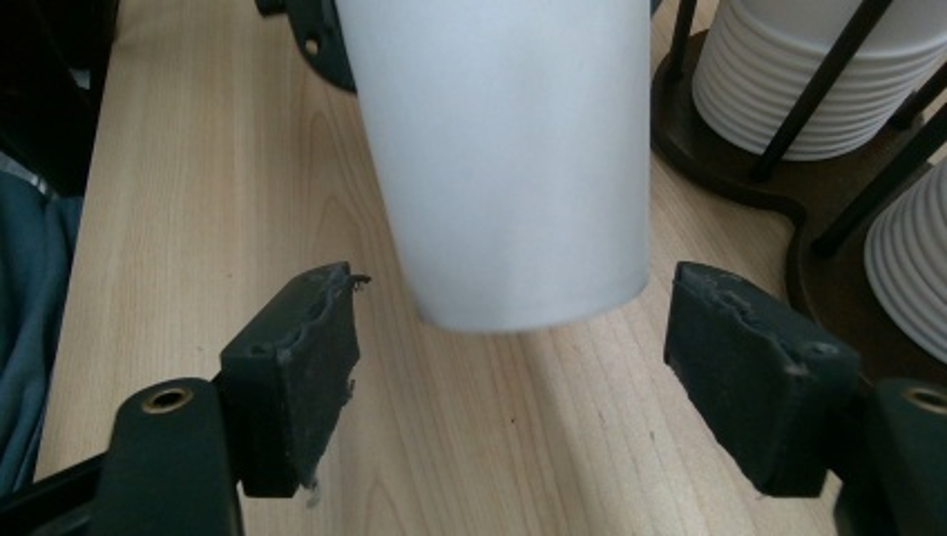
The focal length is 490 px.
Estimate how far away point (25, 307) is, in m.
0.22
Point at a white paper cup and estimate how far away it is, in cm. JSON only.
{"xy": [501, 83], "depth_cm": 8.2}
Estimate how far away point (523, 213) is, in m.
0.09
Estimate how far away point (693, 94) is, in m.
0.22
